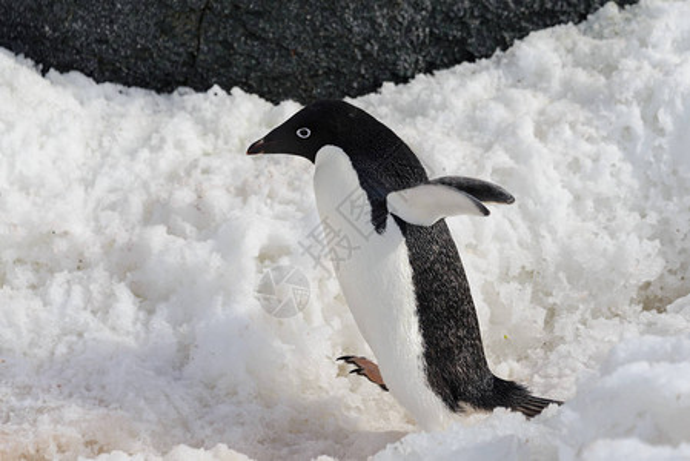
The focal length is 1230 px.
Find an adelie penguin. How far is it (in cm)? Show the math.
Location: (401, 262)
Edge pixels: (328, 102), (469, 409)
Apparent span = sqrt((469 - 328)**2 + (409 - 102)**2) = 338 px
Real span ~ 55.0 cm
Depth = focal length * real span / apparent span = 1230 * 55.0 / 338 = 200.1 cm
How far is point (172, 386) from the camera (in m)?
2.14
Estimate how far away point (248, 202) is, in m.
2.42
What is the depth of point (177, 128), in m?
2.60
